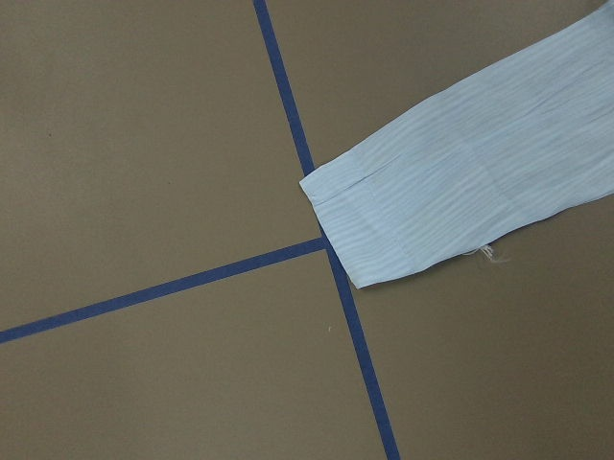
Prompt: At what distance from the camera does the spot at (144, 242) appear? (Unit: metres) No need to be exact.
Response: 0.37

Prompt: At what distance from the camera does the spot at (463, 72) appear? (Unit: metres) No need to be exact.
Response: 0.35

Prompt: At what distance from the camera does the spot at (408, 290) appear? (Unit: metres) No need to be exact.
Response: 0.35

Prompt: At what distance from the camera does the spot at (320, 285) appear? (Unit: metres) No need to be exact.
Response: 0.36

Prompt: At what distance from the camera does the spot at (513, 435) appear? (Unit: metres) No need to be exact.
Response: 0.34

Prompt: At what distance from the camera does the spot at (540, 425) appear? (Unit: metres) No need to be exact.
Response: 0.33

